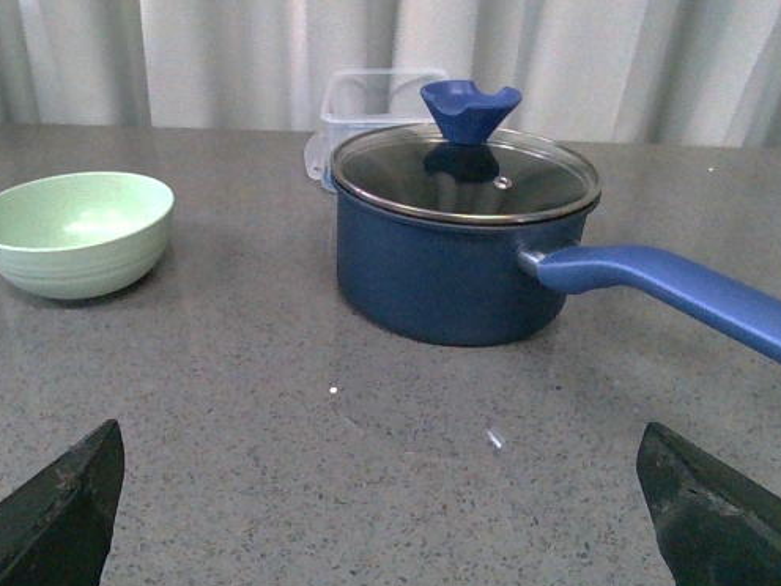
the pot near column 462, row 251 lateral side ... right
end effector to the pot near column 462, row 251 axial ... 24.1 cm
